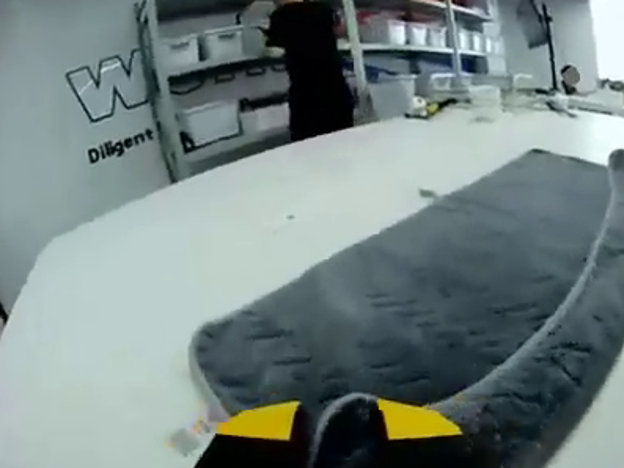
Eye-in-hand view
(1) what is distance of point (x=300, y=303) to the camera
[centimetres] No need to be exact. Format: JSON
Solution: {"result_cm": 26}
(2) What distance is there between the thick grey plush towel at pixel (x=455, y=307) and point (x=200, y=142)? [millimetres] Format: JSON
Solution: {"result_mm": 2224}
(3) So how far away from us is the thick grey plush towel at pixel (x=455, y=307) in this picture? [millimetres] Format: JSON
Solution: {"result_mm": 223}
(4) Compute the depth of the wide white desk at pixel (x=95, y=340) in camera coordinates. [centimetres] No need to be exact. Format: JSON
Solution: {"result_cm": 28}
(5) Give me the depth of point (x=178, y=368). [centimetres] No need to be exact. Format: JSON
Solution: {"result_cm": 23}
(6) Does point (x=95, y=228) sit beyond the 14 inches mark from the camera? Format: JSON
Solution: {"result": true}
